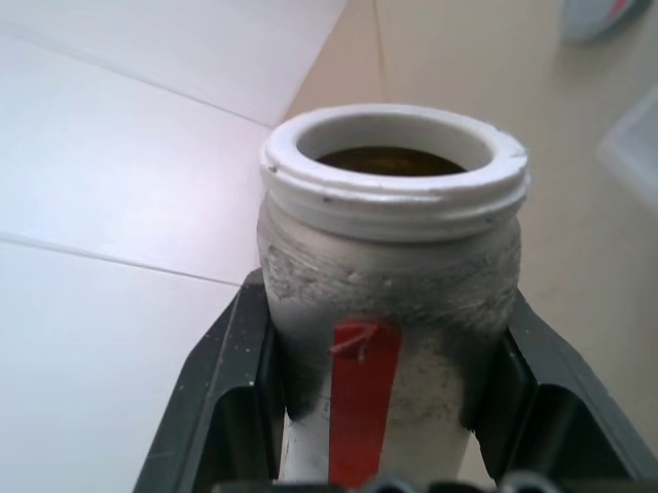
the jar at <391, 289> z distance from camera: 0.06 meters
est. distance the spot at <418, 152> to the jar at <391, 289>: 0.03 meters
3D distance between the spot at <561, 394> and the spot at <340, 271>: 0.04 meters
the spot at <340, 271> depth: 0.06 meters
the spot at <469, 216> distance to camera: 0.05 meters
